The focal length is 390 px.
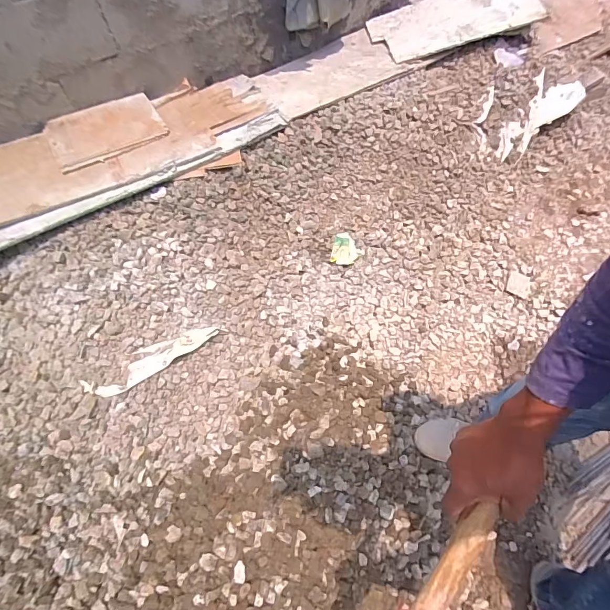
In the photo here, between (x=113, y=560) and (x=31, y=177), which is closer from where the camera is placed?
(x=113, y=560)

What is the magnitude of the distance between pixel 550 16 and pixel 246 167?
4.140 ft

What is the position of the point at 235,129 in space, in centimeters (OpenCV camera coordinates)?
(-22.1, -56.1, 123.8)

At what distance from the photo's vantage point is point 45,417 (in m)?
0.902

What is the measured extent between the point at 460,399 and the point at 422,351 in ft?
0.525

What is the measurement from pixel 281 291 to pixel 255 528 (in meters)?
0.594

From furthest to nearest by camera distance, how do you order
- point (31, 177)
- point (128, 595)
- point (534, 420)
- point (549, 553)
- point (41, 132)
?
point (41, 132) → point (31, 177) → point (549, 553) → point (128, 595) → point (534, 420)

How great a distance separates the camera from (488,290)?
1201 millimetres

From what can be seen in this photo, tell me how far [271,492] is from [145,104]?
1.244 m

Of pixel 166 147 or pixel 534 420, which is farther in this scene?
pixel 166 147

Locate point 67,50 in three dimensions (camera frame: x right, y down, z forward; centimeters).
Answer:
(-68.7, -73.7, 111.7)

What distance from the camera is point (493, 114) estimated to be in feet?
4.333

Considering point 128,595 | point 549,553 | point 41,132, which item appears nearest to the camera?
point 128,595

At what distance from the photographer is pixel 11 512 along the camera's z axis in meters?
0.838

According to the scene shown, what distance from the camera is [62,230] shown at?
1103 millimetres

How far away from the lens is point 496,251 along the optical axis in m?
1.254

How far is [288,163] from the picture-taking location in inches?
49.91

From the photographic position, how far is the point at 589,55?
56.52 inches

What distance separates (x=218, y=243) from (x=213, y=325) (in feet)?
0.861

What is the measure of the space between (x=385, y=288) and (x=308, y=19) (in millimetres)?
1029

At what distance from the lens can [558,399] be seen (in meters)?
0.358

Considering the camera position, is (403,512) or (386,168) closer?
(403,512)

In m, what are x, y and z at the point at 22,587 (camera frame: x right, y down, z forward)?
(-0.589, 0.588, 0.805)
